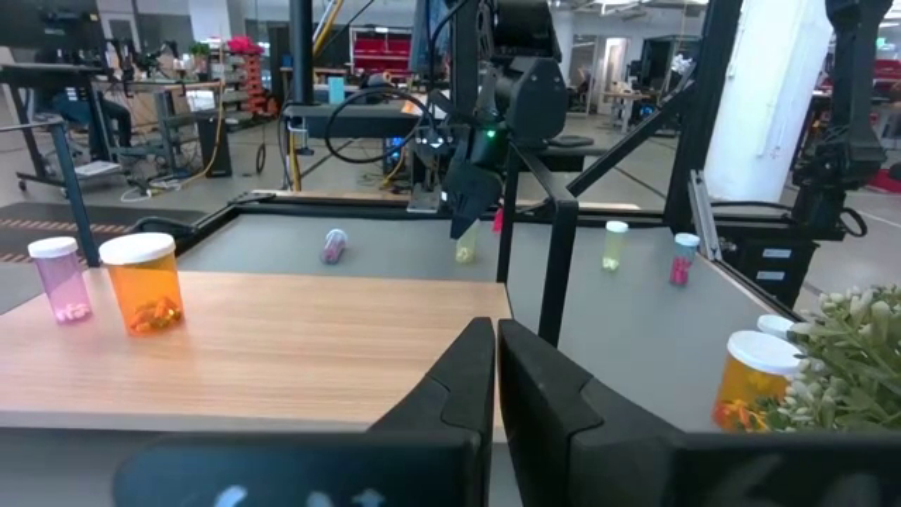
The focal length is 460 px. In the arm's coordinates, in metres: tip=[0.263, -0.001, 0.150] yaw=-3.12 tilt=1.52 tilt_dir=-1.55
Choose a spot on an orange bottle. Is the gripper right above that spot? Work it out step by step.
Orange bottle: at (145, 282)
Going straight down, the gripper lands: below the image
Error right in the image ≈ -0.237 m
Error up in the image ≈ 0.209 m
Image right, in the arm's axes = (cos(yaw), sin(yaw)) = (cos(-3.12), sin(-3.12)) = (-1.000, -0.022)
Image up, in the arm's axes = (-sin(yaw), cos(yaw)) = (0.022, -1.000)
Move = error right × image right + error up × image up = -0.237 × (-1.000, -0.022) + 0.209 × (0.022, -1.000) = (0.242, -0.204) m
Goal = tip + move = (0.263, -0.001) + (0.242, -0.204) = (0.505, -0.205) m
Distance to move = √(0.242² + (-0.204)²) = 0.317 m
Lined up (within 0.02 m)? 0.317 ≥ 0.02, so no
